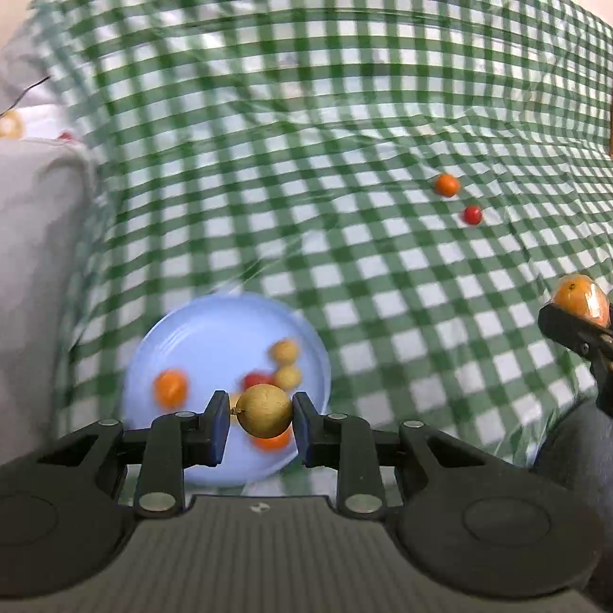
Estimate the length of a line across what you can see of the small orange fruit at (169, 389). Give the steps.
Actual span: about 3.2 cm
Endpoints: (153, 389), (187, 389)
Span in the image = 187 - 153 = 34 px
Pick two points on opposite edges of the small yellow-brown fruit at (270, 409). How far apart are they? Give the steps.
Actual span: about 2.3 cm
Endpoints: (238, 420), (291, 402)
Span in the image = sqrt((291 - 238)^2 + (420 - 402)^2) = 56 px
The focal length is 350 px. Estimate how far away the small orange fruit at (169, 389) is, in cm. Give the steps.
Depth = focal length * actual span / span in the image = 350 * 3.2 / 34 = 32.9 cm
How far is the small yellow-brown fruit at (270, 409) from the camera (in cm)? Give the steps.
Depth = focal length * actual span / span in the image = 350 * 2.3 / 56 = 14.4 cm
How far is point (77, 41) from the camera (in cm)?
38.8
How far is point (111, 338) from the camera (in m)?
0.37
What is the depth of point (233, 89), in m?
0.51
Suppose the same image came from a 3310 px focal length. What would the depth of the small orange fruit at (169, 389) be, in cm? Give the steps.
Depth = focal length * actual span / span in the image = 3310 * 3.2 / 34 = 311.5 cm
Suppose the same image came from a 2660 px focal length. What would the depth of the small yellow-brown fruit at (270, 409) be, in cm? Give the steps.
Depth = focal length * actual span / span in the image = 2660 * 2.3 / 56 = 109.2 cm
